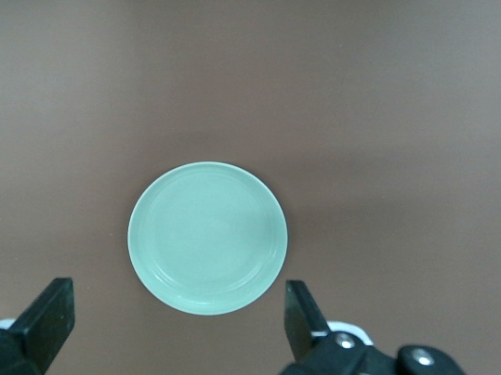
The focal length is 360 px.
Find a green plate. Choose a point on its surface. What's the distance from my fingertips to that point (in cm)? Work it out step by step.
Where the fingertips would meet: pixel (183, 288), depth ≈ 16.4 cm
Green plate: pixel (207, 230), depth ≈ 46.8 cm
Forward = object depth − fingertip depth = 46.8 − 16.4 = 30.4 cm
Right of the fingertips ≈ 1.2 cm
Down from the fingertips ≈ 3.6 cm
Distance = √(forward² + right² + down²) = √(30.4² + 1.2² + 3.6²) = 30.6 cm
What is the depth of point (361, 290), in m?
0.478
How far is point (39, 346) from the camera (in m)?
0.118
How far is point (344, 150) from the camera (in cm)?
45.6
